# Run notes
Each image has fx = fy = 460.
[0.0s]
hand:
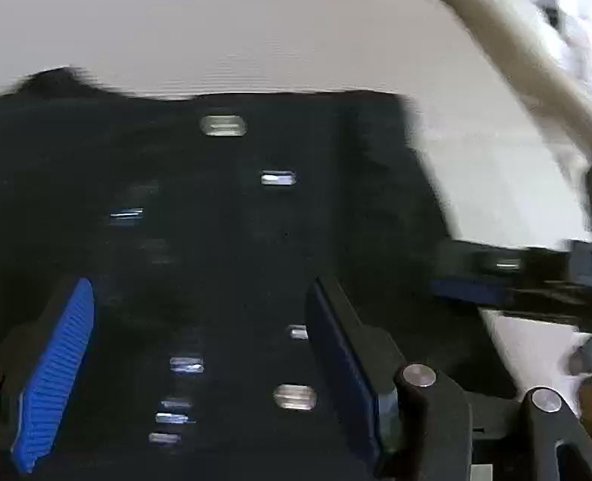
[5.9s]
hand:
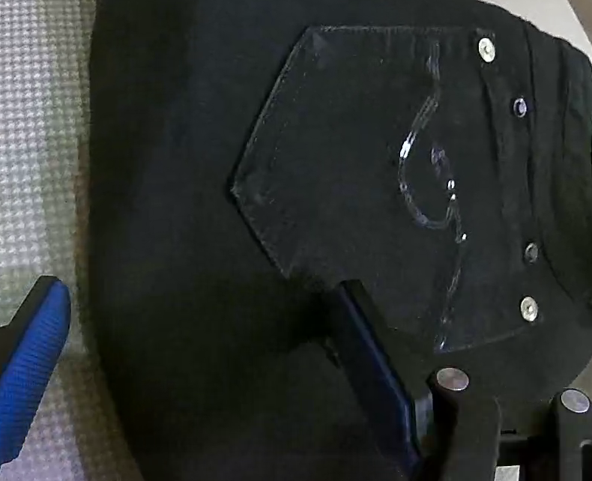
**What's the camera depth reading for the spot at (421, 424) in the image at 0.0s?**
about 7.3 cm

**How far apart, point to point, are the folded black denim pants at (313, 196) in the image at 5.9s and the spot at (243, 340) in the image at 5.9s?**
about 4.4 cm

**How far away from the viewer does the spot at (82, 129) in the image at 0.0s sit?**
about 16.1 cm

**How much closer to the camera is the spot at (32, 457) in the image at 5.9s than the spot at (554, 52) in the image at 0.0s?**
66.2 cm

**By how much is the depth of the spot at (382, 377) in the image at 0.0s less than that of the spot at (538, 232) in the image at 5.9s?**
10.0 cm

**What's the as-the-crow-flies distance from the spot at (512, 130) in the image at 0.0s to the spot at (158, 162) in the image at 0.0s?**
about 50.1 cm

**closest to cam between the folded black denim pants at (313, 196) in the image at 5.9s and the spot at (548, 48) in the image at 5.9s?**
the folded black denim pants at (313, 196) in the image at 5.9s

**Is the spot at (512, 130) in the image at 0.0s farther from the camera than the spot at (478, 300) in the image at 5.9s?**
yes

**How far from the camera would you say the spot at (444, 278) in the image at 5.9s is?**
about 15.4 cm

